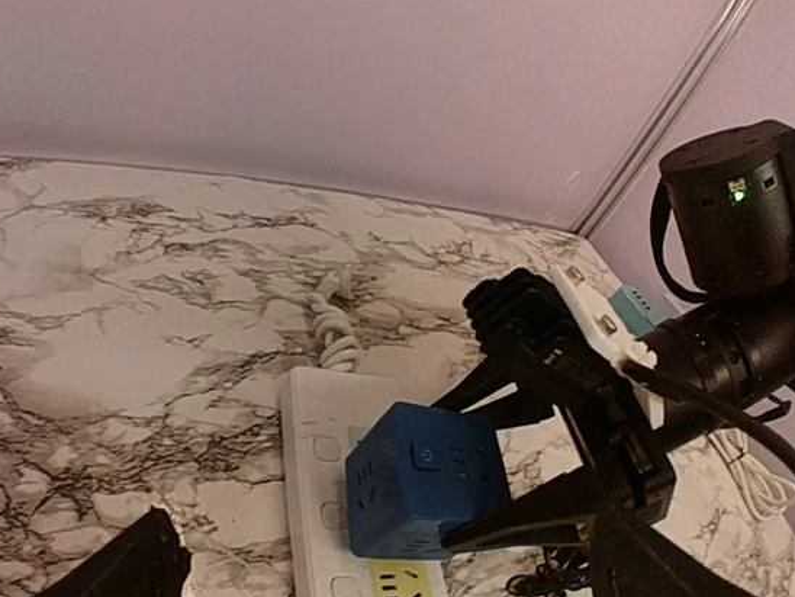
> vector from the fingertips to the white power strip, camera axes (x right, y down, z forward), in inches?
(-1.2, 0.9, 8.0)
